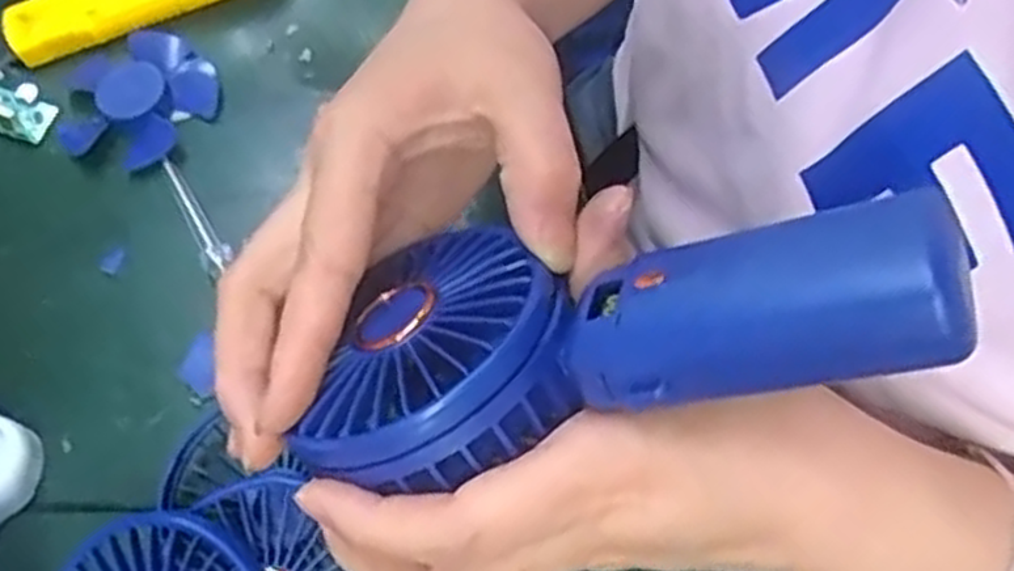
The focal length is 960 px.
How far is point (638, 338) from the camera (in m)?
0.221
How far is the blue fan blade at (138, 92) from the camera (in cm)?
43.0
